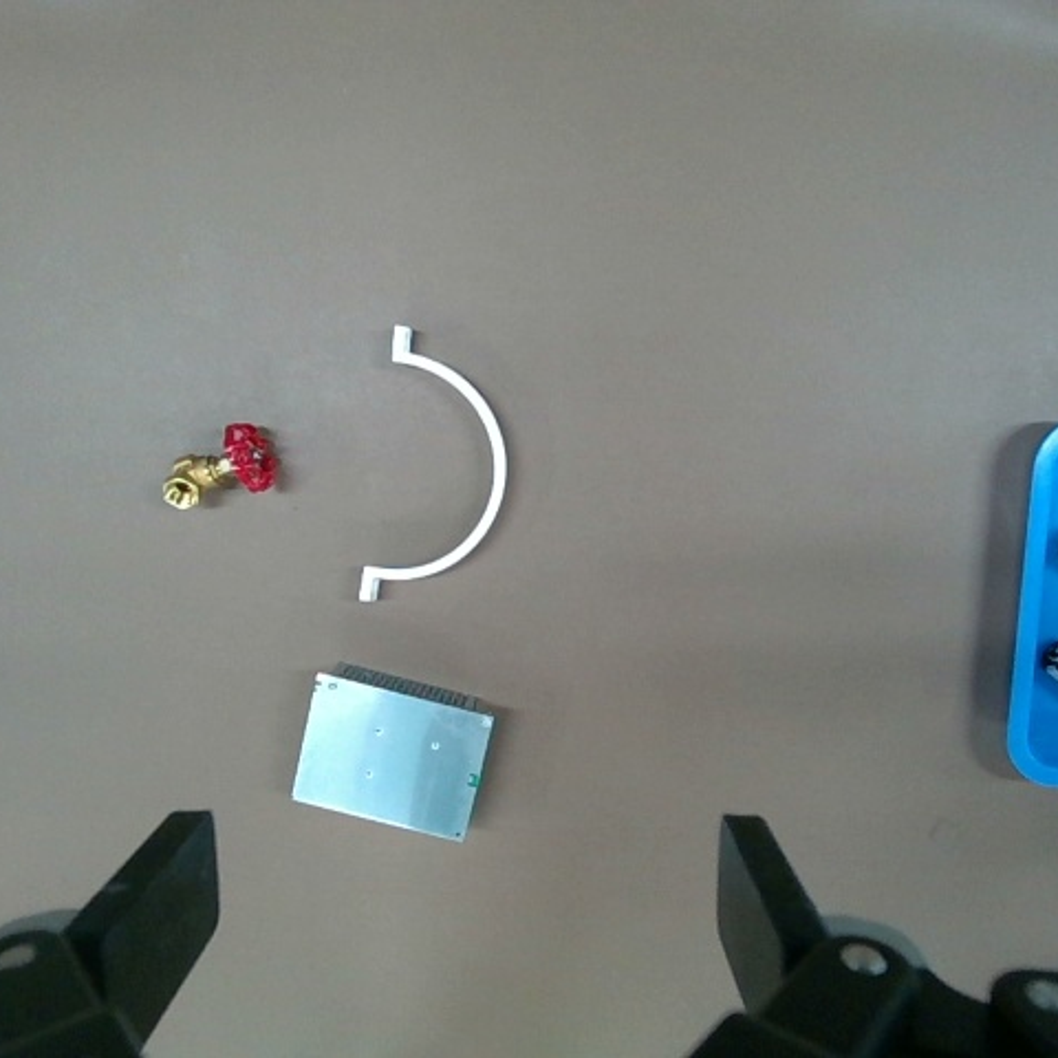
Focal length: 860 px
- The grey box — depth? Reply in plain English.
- I'd estimate 614 millimetres.
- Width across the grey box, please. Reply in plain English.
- I'd say 129 millimetres.
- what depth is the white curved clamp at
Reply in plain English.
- Around 614 millimetres.
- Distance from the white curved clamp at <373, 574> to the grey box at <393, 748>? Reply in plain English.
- The distance is about 126 millimetres.
